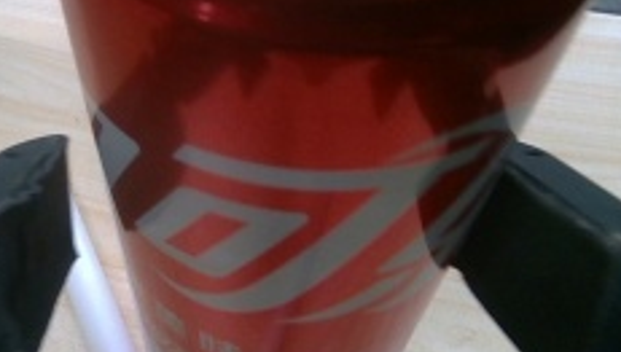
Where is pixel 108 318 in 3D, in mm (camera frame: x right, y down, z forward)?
(-60, 43, 170)

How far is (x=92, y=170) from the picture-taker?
0.672 feet

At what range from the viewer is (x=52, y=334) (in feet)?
0.542

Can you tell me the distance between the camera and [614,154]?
240 mm

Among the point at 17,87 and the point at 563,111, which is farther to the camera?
the point at 563,111

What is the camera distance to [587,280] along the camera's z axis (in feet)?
0.248

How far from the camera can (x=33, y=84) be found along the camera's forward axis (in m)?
0.229

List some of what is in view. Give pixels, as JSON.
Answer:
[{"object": "can", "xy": [313, 114]}]

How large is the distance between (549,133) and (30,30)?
0.742 ft

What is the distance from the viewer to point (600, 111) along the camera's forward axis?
0.836 feet

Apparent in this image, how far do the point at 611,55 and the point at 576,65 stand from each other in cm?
2.0

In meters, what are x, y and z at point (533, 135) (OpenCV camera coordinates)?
(0.084, -0.016, 0.241)

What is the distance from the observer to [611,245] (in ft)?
0.237

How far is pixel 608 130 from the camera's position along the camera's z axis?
24.8 cm

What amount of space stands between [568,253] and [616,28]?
0.254 m
